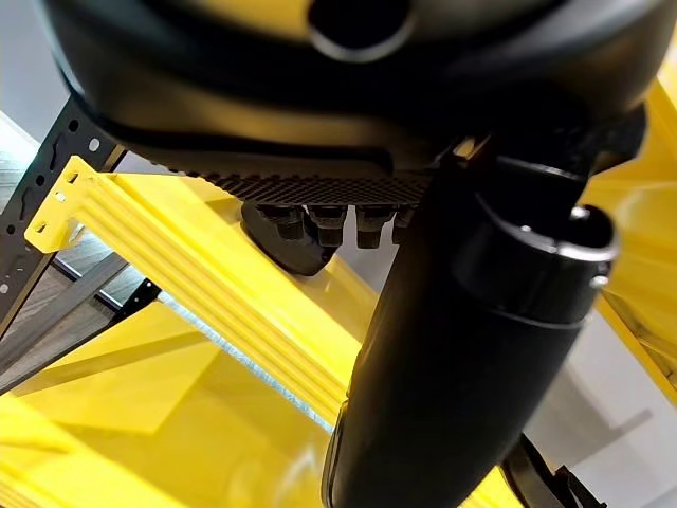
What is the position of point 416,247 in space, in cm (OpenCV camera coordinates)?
(1.4, -0.4, 7.0)

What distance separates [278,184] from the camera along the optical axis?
0.080 metres

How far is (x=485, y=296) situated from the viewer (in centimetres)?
6.3

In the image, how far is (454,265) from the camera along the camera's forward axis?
64mm

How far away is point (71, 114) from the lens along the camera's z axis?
28.6 centimetres

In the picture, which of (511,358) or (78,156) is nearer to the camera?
(511,358)

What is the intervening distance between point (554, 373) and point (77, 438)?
2.096ft

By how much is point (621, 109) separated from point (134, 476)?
26.38 inches

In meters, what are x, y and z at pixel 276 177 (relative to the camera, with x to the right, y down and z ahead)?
(-0.018, -0.021, 0.075)

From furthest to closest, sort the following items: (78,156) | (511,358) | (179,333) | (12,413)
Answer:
(179,333)
(12,413)
(78,156)
(511,358)

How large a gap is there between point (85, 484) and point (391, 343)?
1.935ft

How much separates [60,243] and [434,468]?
1.265 ft

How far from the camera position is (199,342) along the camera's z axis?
0.771m

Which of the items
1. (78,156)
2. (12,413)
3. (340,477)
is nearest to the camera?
(340,477)

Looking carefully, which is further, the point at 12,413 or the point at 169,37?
the point at 12,413

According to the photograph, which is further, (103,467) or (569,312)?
(103,467)

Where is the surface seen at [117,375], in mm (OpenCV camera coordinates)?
(-423, 197, 581)

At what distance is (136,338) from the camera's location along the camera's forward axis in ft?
2.176

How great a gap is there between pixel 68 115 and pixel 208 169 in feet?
1.087

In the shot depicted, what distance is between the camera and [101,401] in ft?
1.734

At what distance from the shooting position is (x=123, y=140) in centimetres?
6.2

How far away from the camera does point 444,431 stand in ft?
0.243

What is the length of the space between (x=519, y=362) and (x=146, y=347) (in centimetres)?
76.3
